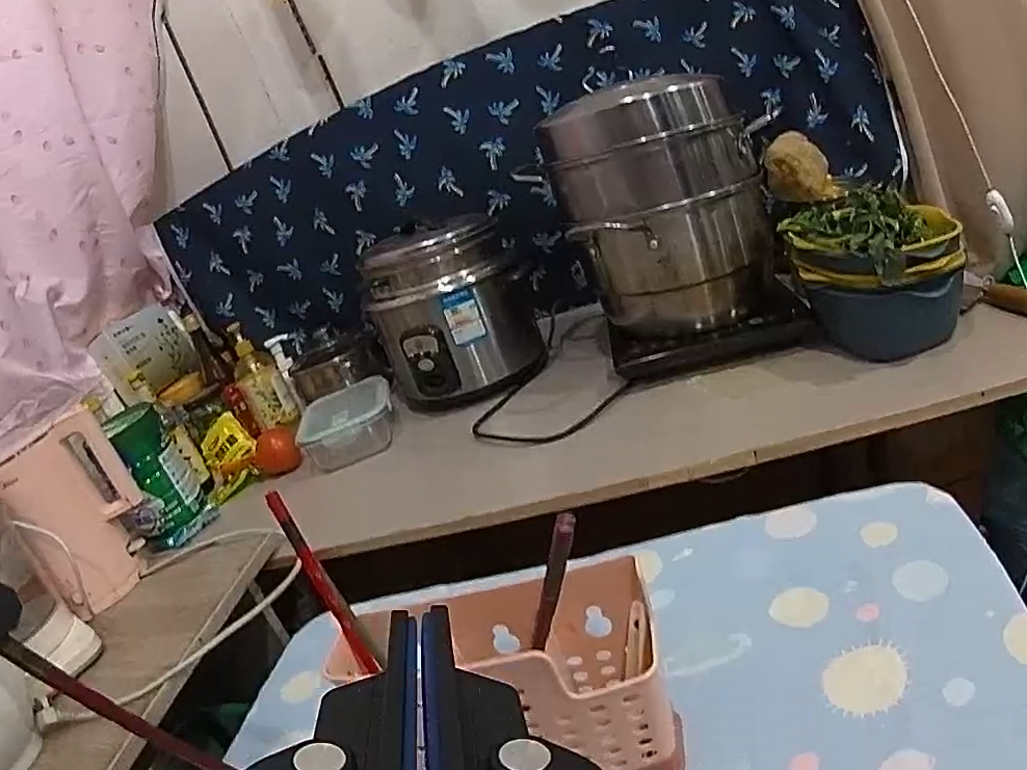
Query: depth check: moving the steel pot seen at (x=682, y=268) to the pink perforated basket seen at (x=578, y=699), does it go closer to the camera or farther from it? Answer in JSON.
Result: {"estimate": "closer"}
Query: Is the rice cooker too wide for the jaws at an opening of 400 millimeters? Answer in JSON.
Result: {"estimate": false}
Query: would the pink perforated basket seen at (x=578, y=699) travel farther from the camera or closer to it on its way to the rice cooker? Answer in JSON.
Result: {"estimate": "farther"}
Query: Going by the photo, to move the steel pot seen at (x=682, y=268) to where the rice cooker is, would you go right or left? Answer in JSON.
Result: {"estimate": "left"}
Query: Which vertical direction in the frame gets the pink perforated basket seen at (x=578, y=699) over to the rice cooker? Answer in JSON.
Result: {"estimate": "up"}
